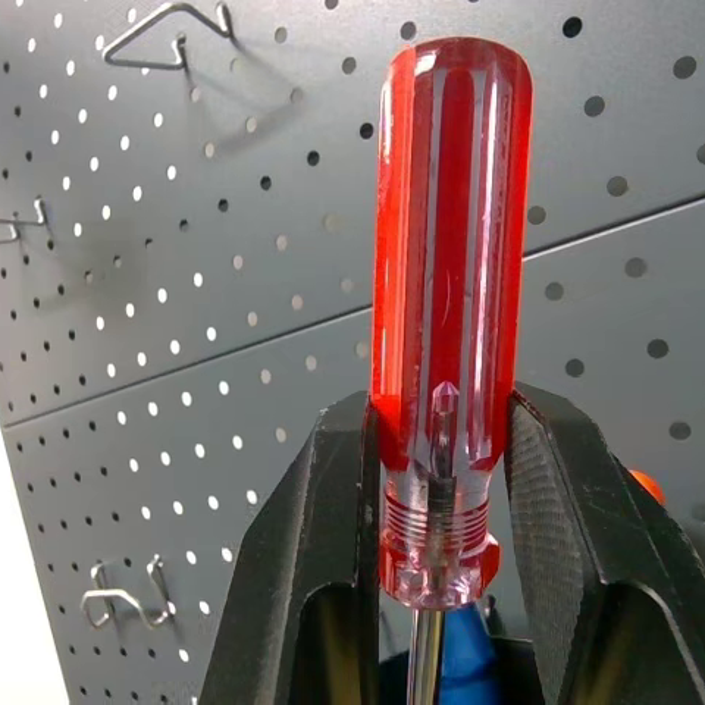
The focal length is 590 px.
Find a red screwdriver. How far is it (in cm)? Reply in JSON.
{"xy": [456, 109], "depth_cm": 8.5}
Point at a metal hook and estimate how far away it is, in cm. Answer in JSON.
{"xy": [228, 33], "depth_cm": 25.4}
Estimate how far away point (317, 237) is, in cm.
24.3
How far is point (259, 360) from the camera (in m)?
0.266
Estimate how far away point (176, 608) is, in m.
0.319
